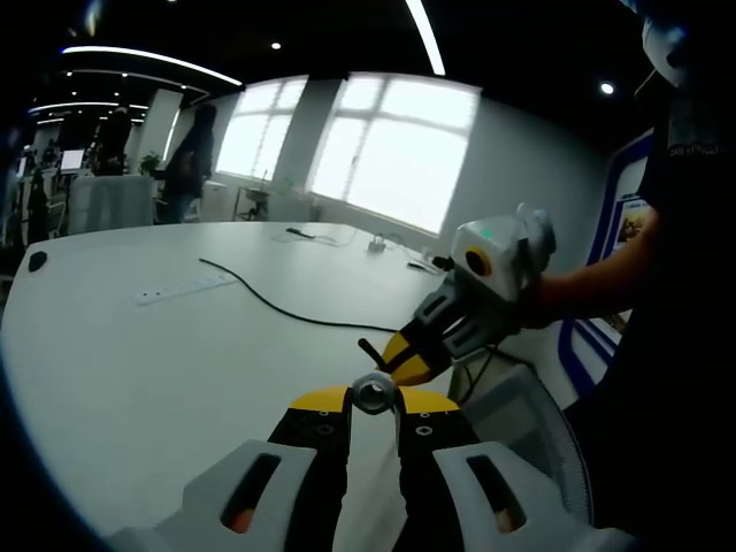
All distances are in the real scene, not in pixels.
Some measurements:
Operator: Straight-line distance, pixel x=346, y=252 to pixel x=507, y=289?
Robot: around 1.137 m
Operator: Work out whether pixel x=420, y=178 or pixel x=496, y=307 is the more distant one.
Robot: pixel x=420, y=178
Operator: Could you estimate how far pixel x=346, y=252 is from the camera?
Robot: around 1.273 m
Operator: What's the distance to pixel x=460, y=312 from the camera position?
Robot: around 0.226 m
Operator: What's the camera depth reading for pixel x=290, y=259?
Robot: around 0.891 m
Operator: distance camera pixel x=290, y=291
Robot: around 0.647 m
